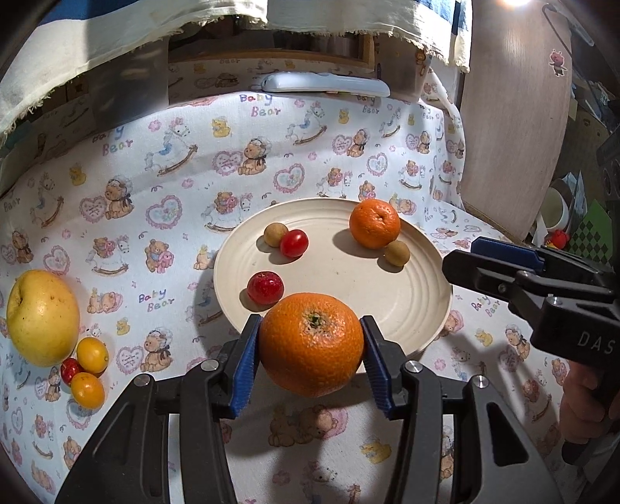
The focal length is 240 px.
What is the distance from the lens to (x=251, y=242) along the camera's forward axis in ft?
0.73

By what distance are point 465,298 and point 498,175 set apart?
0.27 metres

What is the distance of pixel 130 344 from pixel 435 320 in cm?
23.6

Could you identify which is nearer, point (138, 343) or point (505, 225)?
point (138, 343)

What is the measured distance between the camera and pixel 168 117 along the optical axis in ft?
0.46

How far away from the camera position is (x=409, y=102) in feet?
0.86

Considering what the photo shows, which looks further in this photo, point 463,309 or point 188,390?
point 463,309

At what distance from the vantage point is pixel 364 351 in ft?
0.32

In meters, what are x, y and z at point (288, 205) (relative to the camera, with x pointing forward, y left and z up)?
(0.247, 0.022, 0.056)

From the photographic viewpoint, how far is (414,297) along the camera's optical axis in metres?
0.18

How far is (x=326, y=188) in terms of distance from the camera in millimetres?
275

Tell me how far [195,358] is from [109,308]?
11.6 centimetres

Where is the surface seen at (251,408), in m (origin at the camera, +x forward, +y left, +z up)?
(0.122, 0.035, -0.092)

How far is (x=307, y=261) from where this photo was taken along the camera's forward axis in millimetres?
214

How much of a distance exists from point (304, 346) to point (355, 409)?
7.7 cm

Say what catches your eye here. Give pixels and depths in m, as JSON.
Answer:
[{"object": "bear-print cloth", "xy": [271, 163], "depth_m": 0.220}, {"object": "plate", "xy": [419, 295], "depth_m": 0.186}]

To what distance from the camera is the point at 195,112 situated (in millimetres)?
150

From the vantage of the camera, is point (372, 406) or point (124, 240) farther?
point (124, 240)
